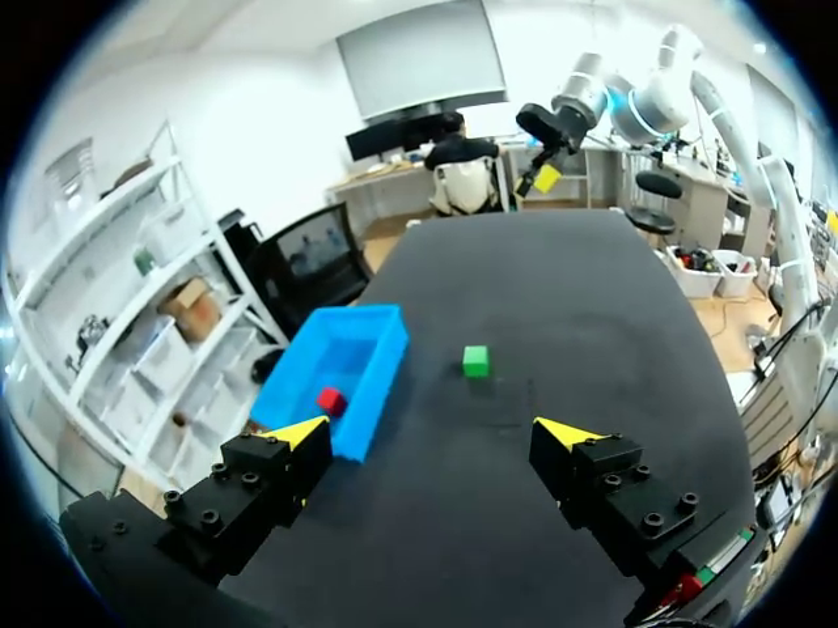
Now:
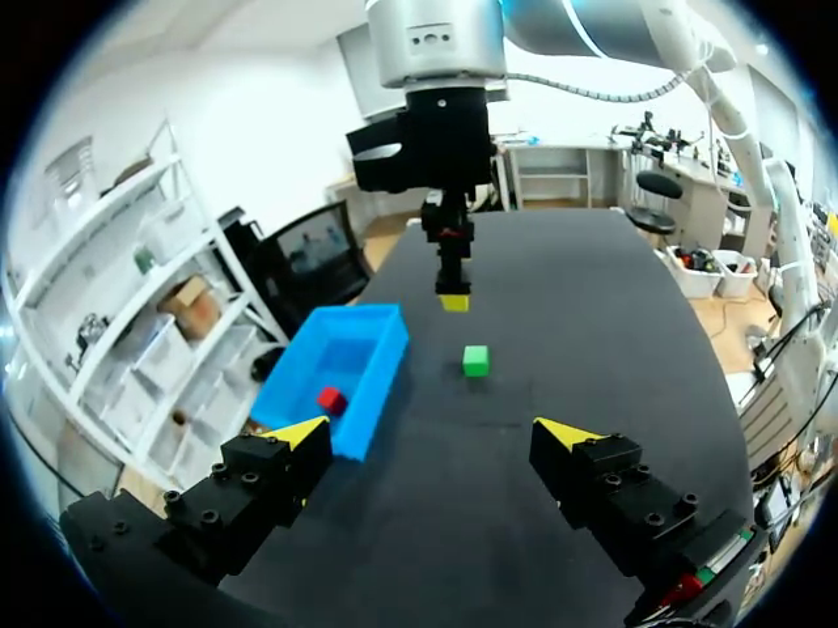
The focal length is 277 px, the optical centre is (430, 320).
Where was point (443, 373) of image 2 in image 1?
[443, 374]
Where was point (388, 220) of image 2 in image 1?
[388, 222]
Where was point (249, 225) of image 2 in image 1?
[249, 227]
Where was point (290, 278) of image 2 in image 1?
[290, 279]
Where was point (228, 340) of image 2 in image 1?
[228, 342]
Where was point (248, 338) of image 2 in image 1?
[248, 339]
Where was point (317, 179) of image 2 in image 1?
[317, 181]
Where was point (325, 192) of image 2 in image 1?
[325, 194]
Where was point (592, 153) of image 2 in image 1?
[591, 154]
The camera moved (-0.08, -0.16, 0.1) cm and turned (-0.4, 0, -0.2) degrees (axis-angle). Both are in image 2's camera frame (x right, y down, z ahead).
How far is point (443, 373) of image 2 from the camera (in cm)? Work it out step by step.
Same point in image 1: (443, 374)
Lens distortion: small
Without the rotation = (443, 374) rotated by (0.4, 0, 0.2) degrees = (443, 372)
Shift in y = 372 - 373 = -1 px, too small to triangulate
Depth by eye ≈ 38.7 cm
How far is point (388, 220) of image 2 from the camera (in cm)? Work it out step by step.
Same point in image 1: (388, 222)
Lens distortion: small
Without the rotation = (388, 222) rotated by (0.4, 0, 0.2) degrees = (388, 220)
Shift in x = 388 - 388 = 0 px, too small to triangulate
Depth by eye ≈ 316.8 cm
